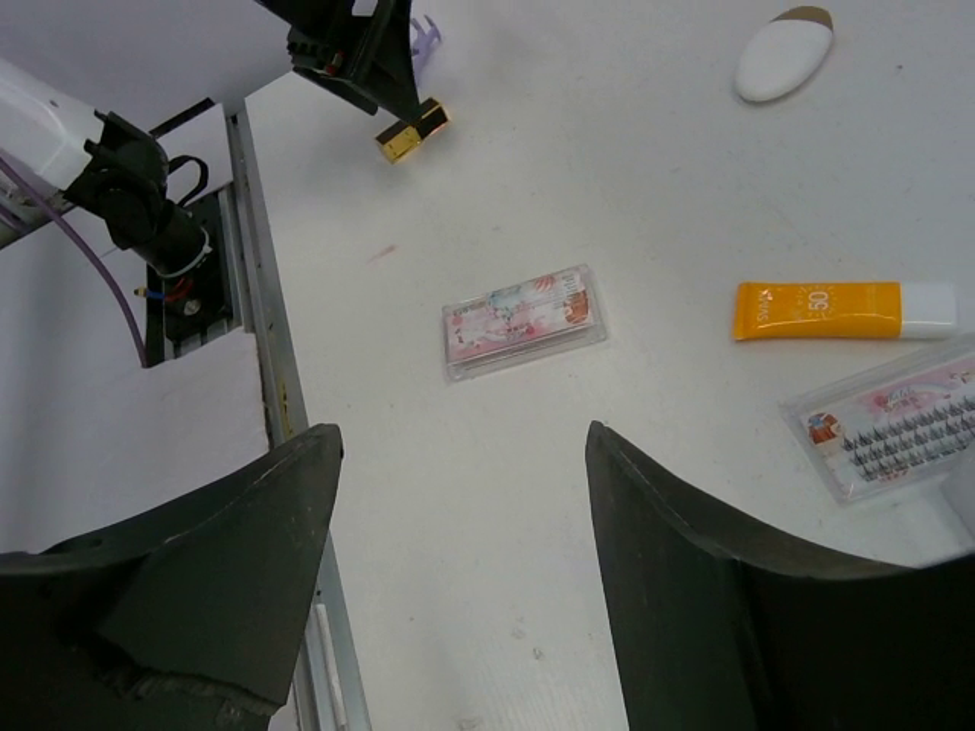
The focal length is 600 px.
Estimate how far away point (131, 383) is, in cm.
56.8
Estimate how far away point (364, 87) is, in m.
0.47
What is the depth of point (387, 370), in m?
0.47
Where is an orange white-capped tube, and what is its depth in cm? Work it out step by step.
Position in the image: (891, 311)
Opposite edges: (847, 284), (847, 337)
Size in pixels = 337 - 284 = 53 px
Real size: about 3.3 cm
Depth = focal length * real size / size in pixels = 600 * 3.3 / 53 = 37.4 cm
